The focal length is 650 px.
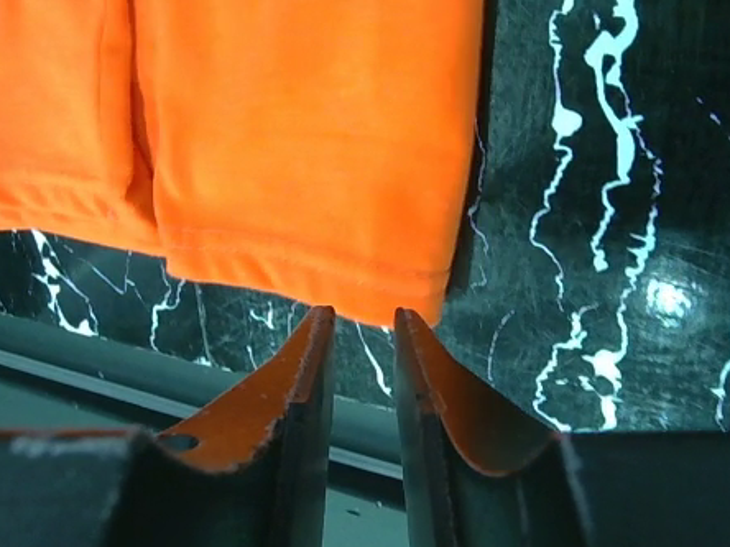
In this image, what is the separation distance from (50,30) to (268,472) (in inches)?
7.28

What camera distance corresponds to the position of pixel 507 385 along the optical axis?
7.77 inches

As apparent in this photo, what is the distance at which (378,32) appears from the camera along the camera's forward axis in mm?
163

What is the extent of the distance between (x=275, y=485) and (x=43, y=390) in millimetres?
278

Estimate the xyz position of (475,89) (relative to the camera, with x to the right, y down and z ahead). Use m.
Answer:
(0.028, -0.047, 0.162)

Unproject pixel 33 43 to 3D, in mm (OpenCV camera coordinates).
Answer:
(-110, -76, 209)

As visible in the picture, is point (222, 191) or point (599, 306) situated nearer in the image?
point (599, 306)

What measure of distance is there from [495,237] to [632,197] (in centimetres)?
3.7

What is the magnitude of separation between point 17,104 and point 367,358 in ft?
0.495

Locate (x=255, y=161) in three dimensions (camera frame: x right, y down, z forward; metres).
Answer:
(-0.033, -0.034, 0.194)

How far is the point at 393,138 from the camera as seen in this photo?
0.173m

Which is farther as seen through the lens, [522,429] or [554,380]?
[554,380]

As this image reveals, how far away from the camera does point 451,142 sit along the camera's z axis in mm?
166

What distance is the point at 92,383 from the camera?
30.6 centimetres

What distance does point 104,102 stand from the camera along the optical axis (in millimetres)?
202

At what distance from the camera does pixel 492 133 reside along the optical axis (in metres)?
0.167

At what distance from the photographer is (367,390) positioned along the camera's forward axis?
0.731ft

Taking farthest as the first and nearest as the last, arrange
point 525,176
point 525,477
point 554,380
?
1. point 554,380
2. point 525,176
3. point 525,477

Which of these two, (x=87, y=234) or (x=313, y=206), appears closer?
(x=313, y=206)

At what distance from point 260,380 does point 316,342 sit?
2.2cm

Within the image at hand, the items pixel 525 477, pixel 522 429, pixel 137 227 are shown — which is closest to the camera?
pixel 525 477

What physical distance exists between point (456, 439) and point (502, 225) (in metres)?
0.106

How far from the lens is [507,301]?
0.185 metres
